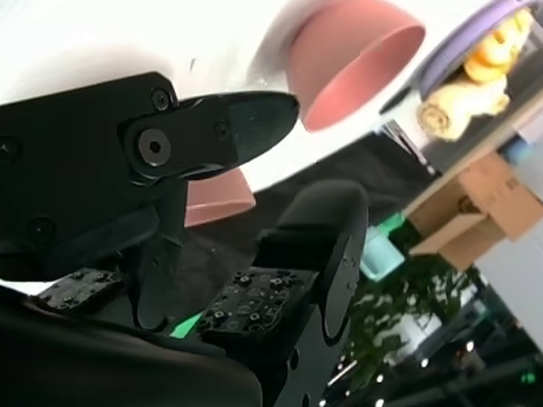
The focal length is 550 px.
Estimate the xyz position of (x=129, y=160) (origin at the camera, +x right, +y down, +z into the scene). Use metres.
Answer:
(-0.024, -0.007, 0.094)

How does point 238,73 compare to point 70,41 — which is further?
point 238,73

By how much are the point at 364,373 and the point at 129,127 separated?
4.200m

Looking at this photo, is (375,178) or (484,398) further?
(484,398)

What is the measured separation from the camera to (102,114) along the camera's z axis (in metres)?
0.091

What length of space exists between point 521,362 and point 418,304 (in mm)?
1970

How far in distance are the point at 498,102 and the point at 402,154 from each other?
1.148 ft

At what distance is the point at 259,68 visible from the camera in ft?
1.466

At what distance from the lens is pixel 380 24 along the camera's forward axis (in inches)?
14.76

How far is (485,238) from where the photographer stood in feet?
6.766

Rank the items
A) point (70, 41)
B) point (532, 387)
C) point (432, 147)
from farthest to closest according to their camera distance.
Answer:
point (532, 387), point (432, 147), point (70, 41)

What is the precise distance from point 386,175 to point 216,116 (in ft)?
3.228

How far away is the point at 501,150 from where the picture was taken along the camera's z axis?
203.6 centimetres

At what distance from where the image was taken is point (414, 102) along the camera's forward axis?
2.673 feet

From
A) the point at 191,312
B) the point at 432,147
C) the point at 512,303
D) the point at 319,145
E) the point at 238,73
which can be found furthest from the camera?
the point at 512,303

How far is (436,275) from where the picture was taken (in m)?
3.912

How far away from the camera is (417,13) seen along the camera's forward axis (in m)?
0.545

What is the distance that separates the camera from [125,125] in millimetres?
94

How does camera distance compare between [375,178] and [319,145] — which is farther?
[375,178]

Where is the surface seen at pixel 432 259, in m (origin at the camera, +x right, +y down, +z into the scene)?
(1.154, 0.400, 3.867)

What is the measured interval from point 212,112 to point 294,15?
1.070ft

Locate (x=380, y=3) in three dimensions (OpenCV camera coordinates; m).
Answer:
(0.079, -0.144, 0.398)

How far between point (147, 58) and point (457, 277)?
3.957 metres
